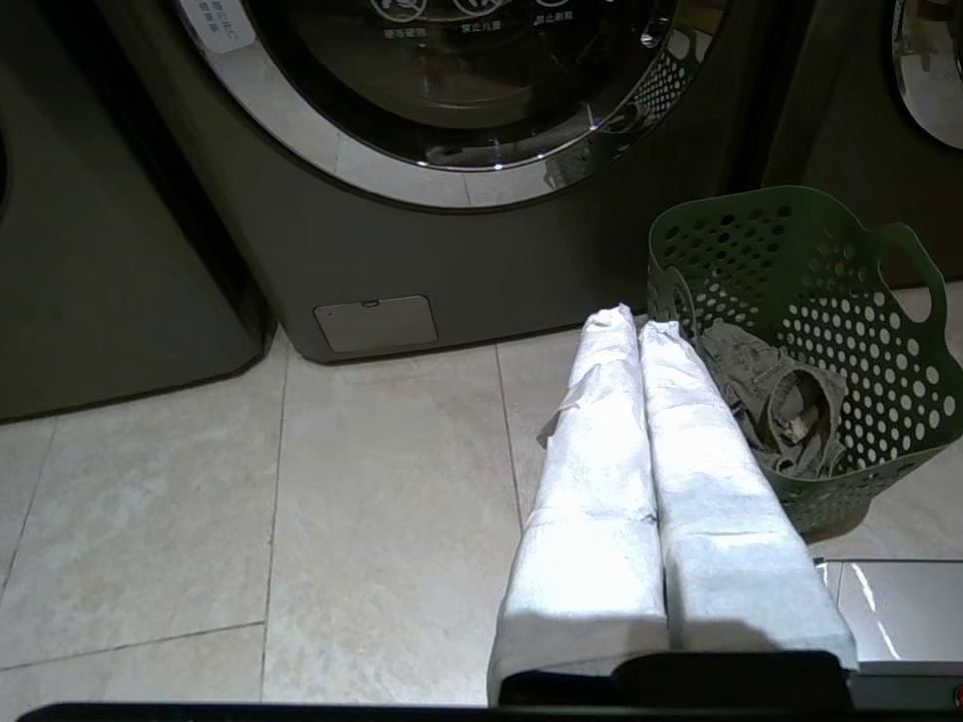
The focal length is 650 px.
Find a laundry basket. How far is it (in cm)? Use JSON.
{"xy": [868, 401], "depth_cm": 83.7}
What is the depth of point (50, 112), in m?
0.646
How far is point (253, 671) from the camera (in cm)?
77.4
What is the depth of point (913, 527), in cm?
90.1
